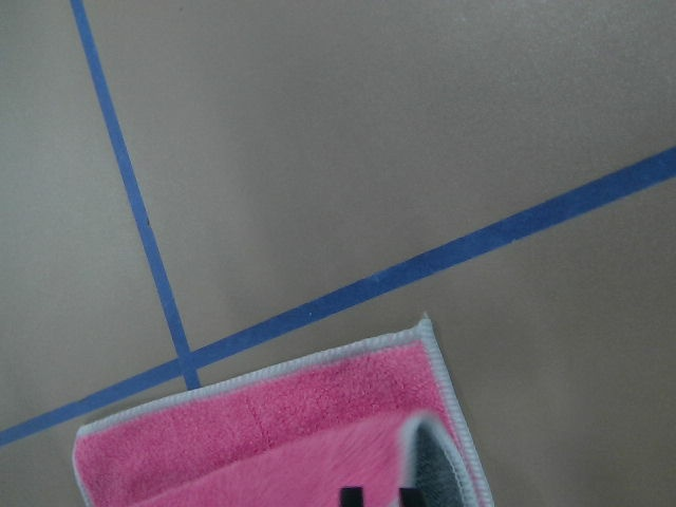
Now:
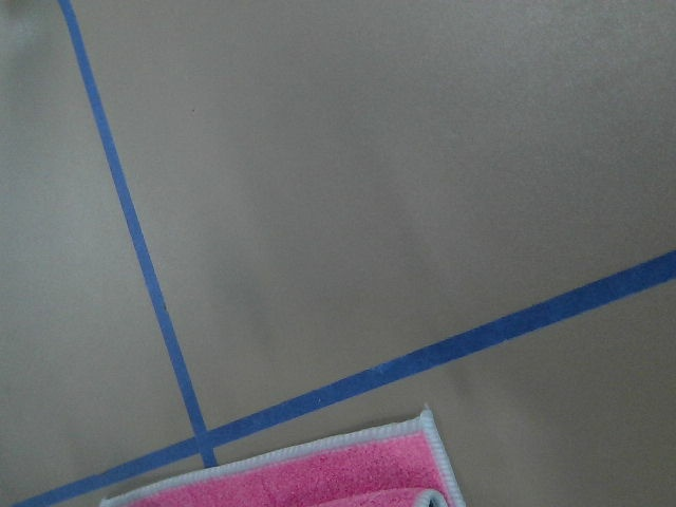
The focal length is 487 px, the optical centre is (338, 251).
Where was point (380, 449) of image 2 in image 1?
[374, 360]
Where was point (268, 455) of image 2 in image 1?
[255, 374]
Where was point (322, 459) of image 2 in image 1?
[312, 376]
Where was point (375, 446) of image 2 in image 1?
[369, 358]
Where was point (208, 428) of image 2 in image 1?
[192, 348]
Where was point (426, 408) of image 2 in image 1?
[425, 316]
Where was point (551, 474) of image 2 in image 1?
[560, 382]
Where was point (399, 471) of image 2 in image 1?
[394, 383]
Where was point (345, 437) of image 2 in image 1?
[337, 351]
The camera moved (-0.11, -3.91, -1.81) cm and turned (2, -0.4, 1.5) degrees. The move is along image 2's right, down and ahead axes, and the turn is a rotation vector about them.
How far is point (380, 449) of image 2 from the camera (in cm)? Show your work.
In image 1: (374, 360)
Lens distortion: small
With the camera's turn undone = (374, 360) rotated by (-2, 0.4, -1.5) degrees = (381, 377)
Parallax in y = 377 − 449 = -72 px
Pixels from centre = 377 − 251 = 126 px
Depth = (focal length × move down − pixels from centre × move ahead) / parallax = (487 × (-3.91) − 126 × (-1.81)) / (-72) = (-1904.17 − (-228.06)) / (-72) = -1676.11 / (-72) = 23.3 cm
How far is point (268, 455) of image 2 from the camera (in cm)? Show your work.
In image 1: (255, 374)
Lens distortion: small
With the camera's turn undone = (255, 374) rotated by (-2, 0.4, -1.5) degrees = (261, 394)
Parallax in y = 394 − 455 = -61 px
Pixels from centre = 394 − 251 = 143 px
Depth = (focal length × move down − pixels from centre × move ahead) / parallax = (487 × (-3.91) − 143 × (-1.81)) / (-61) = (-1904.17 − (-258.83)) / (-61) = -1645.34 / (-61) = 27.0 cm
